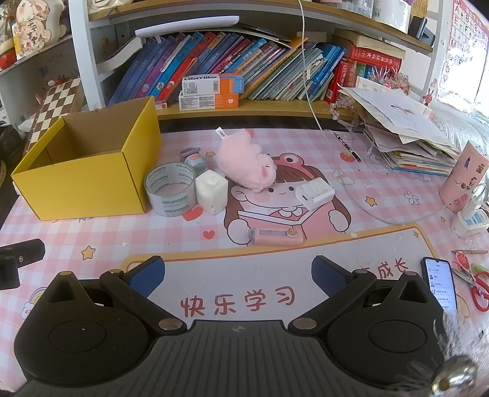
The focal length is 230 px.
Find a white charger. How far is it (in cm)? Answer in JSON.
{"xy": [315, 192], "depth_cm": 34.6}
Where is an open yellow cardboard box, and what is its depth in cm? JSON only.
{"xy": [82, 180], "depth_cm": 27.5}
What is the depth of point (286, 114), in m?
0.541
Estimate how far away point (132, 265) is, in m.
0.278
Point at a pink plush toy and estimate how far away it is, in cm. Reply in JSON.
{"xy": [248, 163], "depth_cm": 35.2}
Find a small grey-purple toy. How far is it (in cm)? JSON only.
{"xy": [194, 160], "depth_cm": 37.6}
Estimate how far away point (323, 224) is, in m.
0.335
